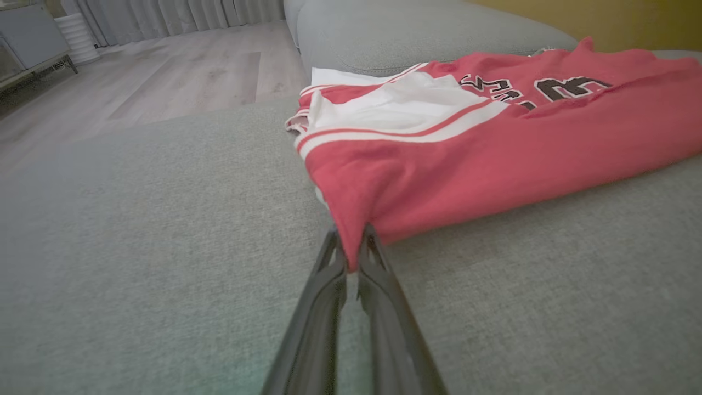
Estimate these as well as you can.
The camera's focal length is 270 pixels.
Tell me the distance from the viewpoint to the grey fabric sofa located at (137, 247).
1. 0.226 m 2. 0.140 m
2.
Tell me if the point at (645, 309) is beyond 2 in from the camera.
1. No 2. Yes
2.
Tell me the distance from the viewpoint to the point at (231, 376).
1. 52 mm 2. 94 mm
2.
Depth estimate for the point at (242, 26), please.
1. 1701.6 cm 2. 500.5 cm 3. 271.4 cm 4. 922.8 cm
3.
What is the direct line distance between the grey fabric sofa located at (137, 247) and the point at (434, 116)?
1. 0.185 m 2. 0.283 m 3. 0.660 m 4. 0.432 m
1.
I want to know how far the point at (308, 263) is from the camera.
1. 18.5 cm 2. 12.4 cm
2.
